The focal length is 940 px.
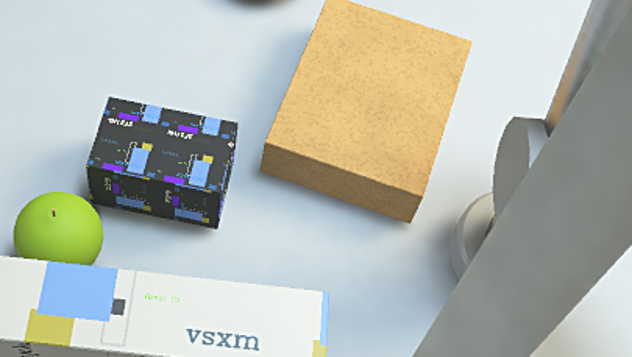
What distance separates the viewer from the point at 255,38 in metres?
1.017

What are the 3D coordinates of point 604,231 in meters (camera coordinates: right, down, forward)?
(0.104, 0.019, 0.347)

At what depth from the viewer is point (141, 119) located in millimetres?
861

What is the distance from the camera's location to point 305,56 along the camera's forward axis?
94.4cm

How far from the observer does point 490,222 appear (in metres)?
0.885

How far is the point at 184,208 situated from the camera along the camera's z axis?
0.863 m

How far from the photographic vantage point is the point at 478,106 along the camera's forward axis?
1.009 metres

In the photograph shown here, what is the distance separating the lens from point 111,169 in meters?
0.829

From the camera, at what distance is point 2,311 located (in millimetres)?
503

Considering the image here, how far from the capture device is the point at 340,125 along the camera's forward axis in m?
0.906
